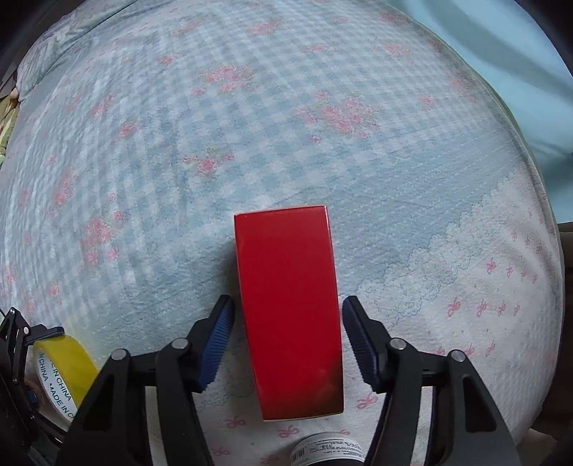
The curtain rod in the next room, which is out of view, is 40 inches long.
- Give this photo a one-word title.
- Grasping
- Depth estimate for the red box located at x=288, y=308, please.
- 9.0cm
- Looking from the camera, how much further away is the spot at pixel x=414, y=317 than the spot at pixel x=309, y=262?
- 3.2cm
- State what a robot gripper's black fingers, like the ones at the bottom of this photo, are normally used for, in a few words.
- Grasping and holding objects
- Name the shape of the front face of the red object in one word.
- Rectangle
- Measure how far the red box located at x=288, y=308 and the spot at pixel x=147, y=84 are from each other.
- 24.4cm
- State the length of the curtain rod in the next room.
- The curtain rod is 40 inches long.
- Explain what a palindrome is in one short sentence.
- A palindrome is a word or phrase that reads the same forwards and backwards.
